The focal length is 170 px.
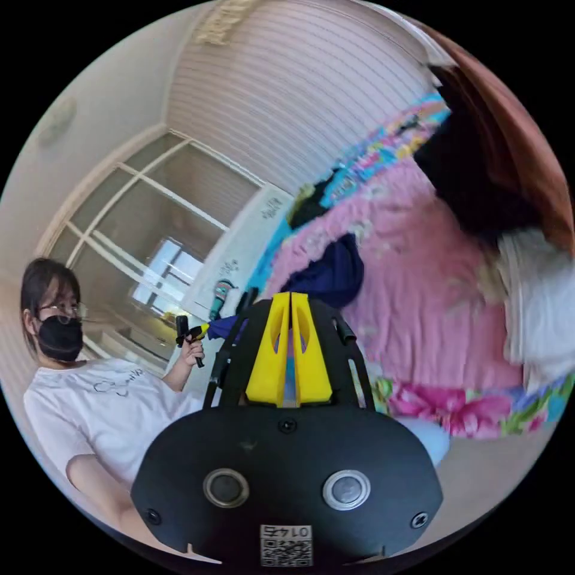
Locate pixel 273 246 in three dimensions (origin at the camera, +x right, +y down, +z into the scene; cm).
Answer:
(-13.5, -46.7, 161.9)

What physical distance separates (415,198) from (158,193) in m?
2.459

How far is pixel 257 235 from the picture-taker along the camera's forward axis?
70.62 inches

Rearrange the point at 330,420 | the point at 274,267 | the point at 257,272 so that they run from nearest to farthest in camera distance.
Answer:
the point at 330,420 → the point at 274,267 → the point at 257,272

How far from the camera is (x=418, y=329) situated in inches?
10.28

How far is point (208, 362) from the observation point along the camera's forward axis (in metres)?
1.501

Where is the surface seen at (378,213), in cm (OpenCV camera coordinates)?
(33.5, -29.2, 52.0)

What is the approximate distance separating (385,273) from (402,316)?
13.5 cm

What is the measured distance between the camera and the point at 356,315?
0.418 meters

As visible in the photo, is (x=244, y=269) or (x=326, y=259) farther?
(x=244, y=269)

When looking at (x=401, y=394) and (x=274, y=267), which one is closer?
(x=401, y=394)

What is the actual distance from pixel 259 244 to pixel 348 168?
45.74 inches

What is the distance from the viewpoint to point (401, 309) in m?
0.313

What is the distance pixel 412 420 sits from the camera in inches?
7.29

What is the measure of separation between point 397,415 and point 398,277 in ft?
0.989

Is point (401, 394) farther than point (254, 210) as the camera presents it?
No

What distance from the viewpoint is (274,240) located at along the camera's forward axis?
1.716m

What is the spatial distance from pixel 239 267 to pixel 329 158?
1570mm

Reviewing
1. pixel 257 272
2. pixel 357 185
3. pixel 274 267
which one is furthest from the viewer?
pixel 257 272

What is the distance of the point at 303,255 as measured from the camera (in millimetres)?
899

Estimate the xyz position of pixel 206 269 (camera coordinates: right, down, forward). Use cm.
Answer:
(-78.1, -23.7, 150.8)

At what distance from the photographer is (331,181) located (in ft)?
3.893

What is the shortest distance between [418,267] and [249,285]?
1.432 m
